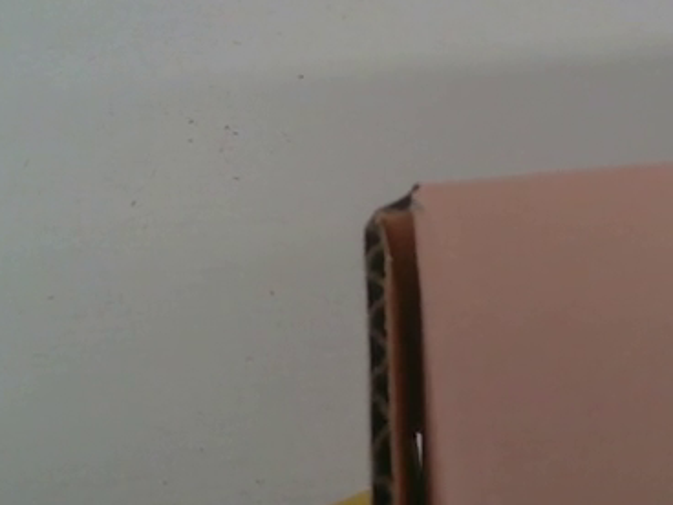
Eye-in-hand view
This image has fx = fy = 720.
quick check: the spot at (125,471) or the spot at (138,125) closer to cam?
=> Should be the spot at (125,471).
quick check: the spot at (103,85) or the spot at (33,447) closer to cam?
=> Should be the spot at (33,447).
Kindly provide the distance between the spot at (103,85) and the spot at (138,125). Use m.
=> Roughly 0.017 m in a straight line.
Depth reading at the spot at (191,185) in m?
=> 0.194 m from the camera.
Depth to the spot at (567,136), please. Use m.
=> Depth: 0.208 m.
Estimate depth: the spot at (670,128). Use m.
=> About 0.212 m.
